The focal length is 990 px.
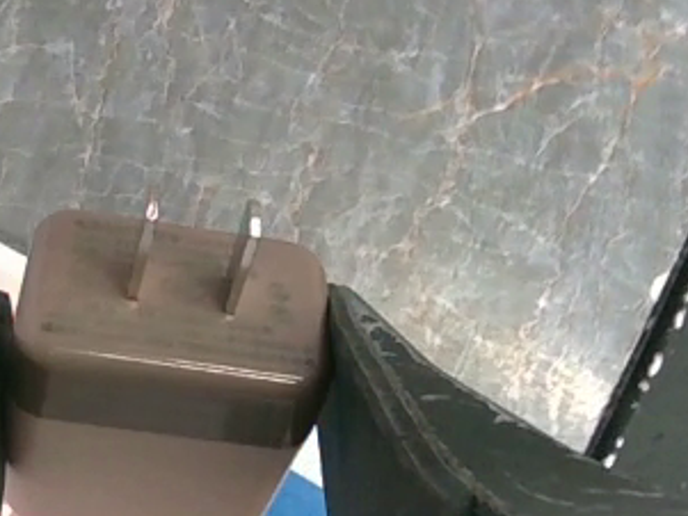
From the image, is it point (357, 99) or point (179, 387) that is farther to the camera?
point (357, 99)

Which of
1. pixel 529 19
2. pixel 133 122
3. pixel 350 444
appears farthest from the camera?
pixel 529 19

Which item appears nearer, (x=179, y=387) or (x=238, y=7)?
(x=179, y=387)

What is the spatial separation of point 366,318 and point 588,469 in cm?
4.7

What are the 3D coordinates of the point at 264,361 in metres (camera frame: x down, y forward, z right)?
(0.013, 0.122, -0.010)

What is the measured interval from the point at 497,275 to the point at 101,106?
0.170 m

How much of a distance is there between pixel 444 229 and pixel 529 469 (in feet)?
1.031

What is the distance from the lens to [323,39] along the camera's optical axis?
0.408 metres

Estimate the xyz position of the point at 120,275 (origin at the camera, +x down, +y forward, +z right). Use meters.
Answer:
(0.002, 0.124, -0.029)

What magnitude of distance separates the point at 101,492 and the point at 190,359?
32 millimetres

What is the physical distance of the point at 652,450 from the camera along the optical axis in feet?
1.292

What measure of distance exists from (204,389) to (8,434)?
2.8cm

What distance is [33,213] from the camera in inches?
14.85

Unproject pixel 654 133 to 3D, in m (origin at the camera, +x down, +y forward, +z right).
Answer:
(-0.051, 0.419, 0.122)

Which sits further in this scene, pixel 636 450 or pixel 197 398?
pixel 636 450

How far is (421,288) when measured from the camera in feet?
1.291

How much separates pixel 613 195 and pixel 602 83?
47mm

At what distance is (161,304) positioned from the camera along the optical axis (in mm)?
122

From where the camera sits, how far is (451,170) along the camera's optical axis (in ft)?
1.327

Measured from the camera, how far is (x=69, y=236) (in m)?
0.126

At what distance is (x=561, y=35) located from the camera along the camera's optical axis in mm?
422

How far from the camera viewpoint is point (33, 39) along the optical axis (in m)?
0.390

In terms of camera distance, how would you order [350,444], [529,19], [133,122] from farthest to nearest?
1. [529,19]
2. [133,122]
3. [350,444]
